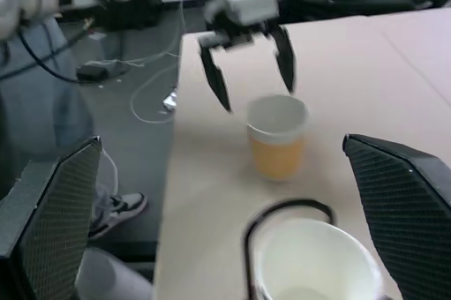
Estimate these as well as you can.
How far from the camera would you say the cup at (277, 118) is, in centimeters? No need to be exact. Its depth is about 40 centimeters.
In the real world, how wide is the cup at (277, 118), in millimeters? Best guess: 57 millimeters.
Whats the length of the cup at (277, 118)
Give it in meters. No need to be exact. My estimate is 0.10 meters.
